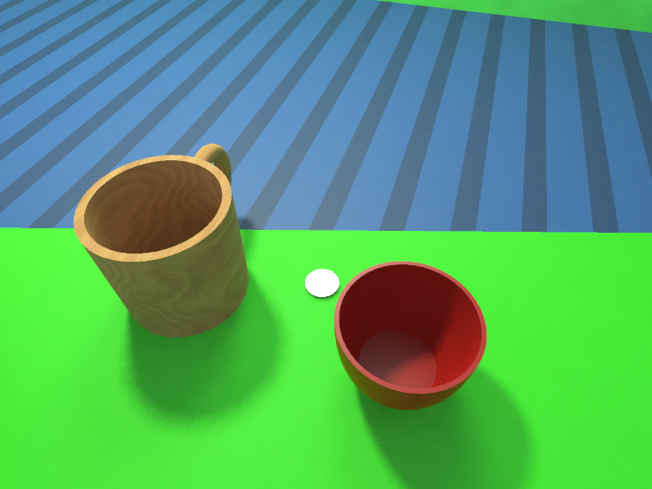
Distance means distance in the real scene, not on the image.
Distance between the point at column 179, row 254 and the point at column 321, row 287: 0.092 m
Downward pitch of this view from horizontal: 49 deg
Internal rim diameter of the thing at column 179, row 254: 0.064 m
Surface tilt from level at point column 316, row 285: 0 deg
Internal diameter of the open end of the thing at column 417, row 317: 0.062 m
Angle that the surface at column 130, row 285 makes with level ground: 89 deg
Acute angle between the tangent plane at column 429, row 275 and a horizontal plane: 88 deg
